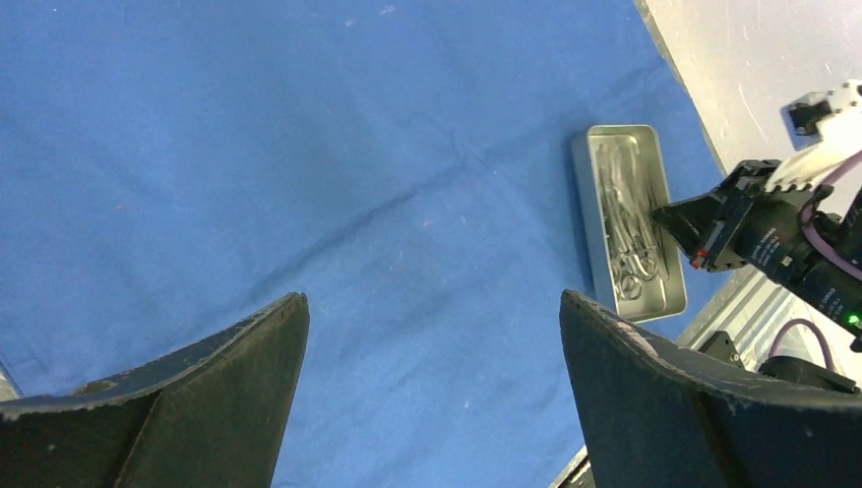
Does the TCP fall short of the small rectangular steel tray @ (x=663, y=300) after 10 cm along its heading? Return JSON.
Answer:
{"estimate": true}
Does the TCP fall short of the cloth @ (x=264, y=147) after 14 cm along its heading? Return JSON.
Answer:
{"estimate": true}
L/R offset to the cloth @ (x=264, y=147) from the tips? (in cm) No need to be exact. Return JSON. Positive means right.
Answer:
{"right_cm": -14}
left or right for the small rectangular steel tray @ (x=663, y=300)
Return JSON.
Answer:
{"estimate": "right"}
